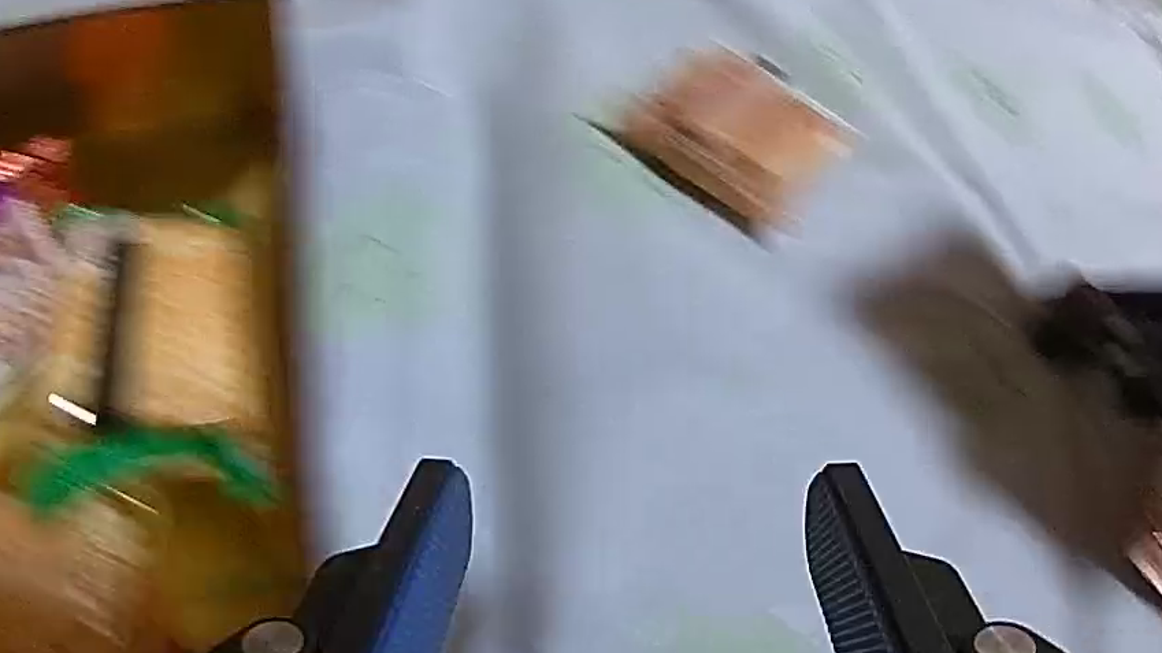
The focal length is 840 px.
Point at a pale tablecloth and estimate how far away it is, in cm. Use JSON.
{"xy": [589, 341], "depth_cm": 24.5}
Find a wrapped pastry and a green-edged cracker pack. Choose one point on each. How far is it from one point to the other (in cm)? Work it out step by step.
Wrapped pastry: at (731, 144), depth ≈ 28.2 cm
Green-edged cracker pack: at (173, 341), depth ≈ 16.8 cm
Offset across the image ≈ 14.8 cm
Depth offset = 28.2 - 16.8 = 11.4 cm
Straight-line distance = √(offset across the image² + depth offset²) = √(14.8² + 11.4²) = 18.7 cm
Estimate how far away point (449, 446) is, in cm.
21.4
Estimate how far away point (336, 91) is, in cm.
29.5
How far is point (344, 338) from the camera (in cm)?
22.7
